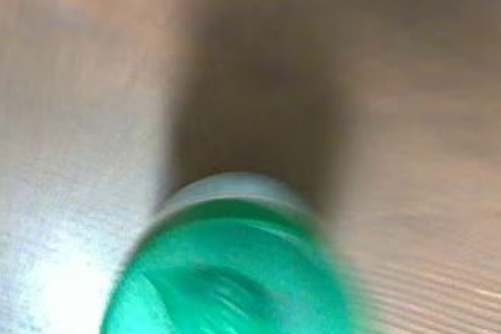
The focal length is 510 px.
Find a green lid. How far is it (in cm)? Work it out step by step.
Position in the image: (231, 323)
Opposite edges: (102, 329), (355, 329)
Apparent size = 355 - 102 = 253 px
Actual size ≈ 6.0 cm
Depth = focal length · actual size / apparent size = 510 · 6.0 / 253 = 12.1 cm
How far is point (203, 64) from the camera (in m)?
0.189
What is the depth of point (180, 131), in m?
0.193
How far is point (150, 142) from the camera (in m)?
0.194
